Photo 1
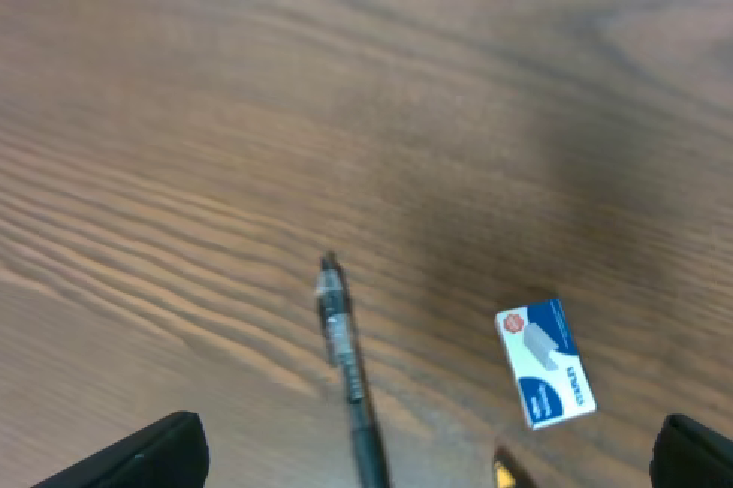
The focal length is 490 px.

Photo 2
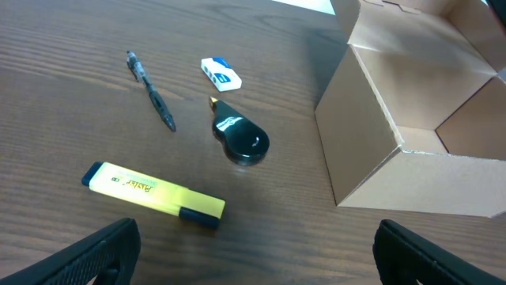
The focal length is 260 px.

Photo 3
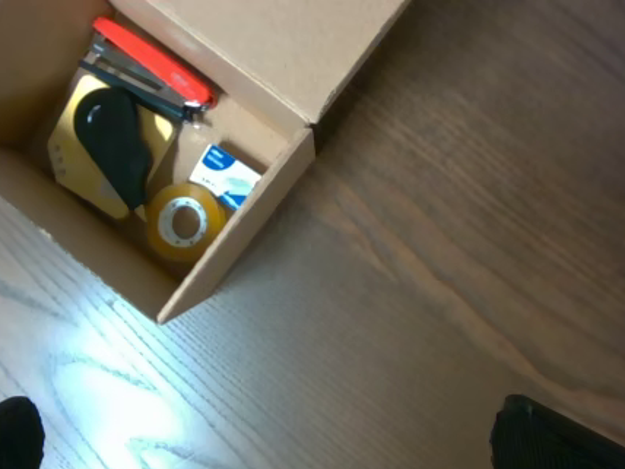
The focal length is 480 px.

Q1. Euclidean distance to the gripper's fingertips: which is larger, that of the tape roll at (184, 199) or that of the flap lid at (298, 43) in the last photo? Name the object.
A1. The tape roll

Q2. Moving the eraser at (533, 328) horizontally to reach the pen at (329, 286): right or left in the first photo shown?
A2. Left

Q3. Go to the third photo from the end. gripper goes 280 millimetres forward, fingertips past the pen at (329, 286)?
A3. Yes

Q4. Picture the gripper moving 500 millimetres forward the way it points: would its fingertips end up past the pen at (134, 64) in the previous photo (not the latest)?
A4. Yes

